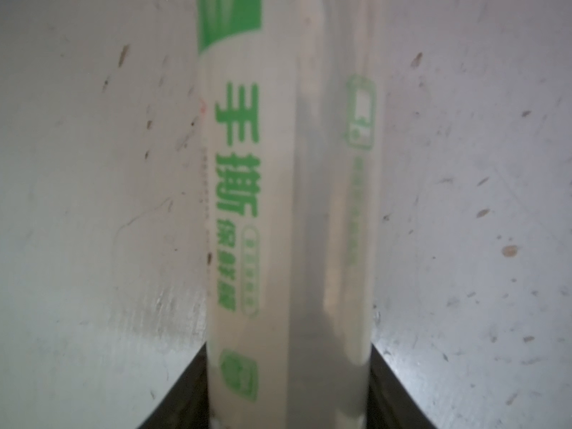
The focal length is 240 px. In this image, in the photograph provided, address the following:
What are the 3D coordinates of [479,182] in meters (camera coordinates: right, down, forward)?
(0.078, -0.012, 0.095)

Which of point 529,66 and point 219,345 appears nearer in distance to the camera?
point 219,345

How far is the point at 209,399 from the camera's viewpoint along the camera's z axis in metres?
0.066

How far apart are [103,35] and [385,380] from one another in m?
0.144

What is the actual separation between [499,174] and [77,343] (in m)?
0.188

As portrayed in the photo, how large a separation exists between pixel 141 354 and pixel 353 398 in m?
0.090

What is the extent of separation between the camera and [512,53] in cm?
8.9

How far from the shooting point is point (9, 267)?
9.9 cm

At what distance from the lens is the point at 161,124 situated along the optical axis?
9.2cm

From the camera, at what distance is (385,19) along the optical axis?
0.086m

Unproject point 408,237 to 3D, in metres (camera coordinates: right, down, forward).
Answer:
(0.051, 0.009, 0.098)

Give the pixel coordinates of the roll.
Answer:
[287, 222]

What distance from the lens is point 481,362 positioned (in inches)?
4.19

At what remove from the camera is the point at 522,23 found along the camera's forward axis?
87 millimetres

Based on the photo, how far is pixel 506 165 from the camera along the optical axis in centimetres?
9.4

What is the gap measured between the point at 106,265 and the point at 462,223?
0.482 feet

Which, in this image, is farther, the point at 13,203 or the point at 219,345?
the point at 13,203

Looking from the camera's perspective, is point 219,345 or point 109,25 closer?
point 219,345
